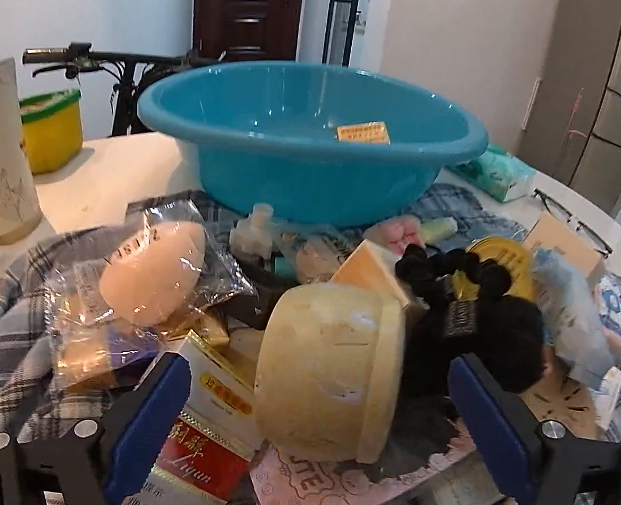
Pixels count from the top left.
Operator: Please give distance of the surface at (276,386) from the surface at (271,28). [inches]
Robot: 161.7in
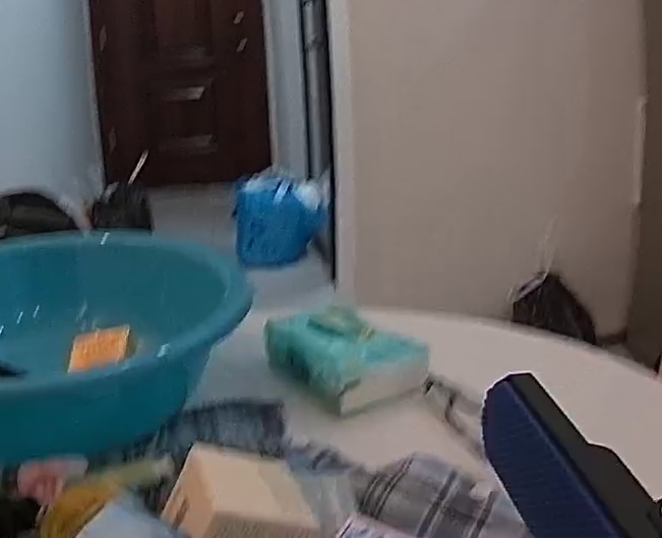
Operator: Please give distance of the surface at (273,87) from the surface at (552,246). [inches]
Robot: 100.9in
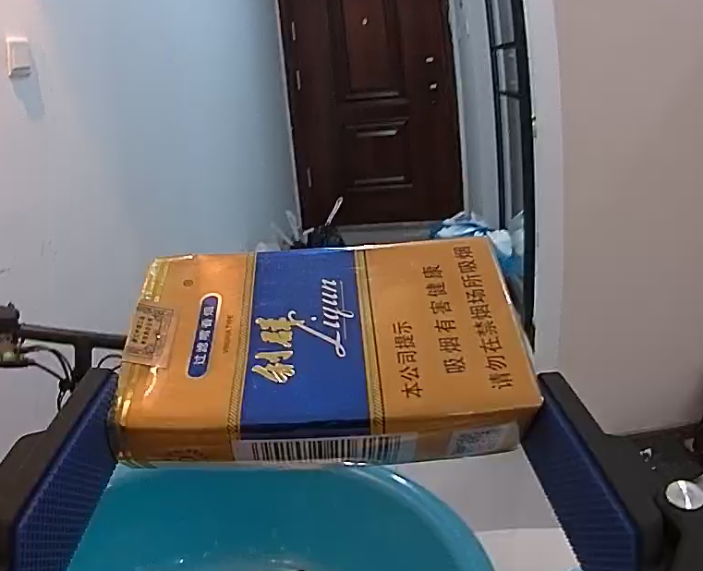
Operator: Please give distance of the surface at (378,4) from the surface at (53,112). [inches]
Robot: 114.2in
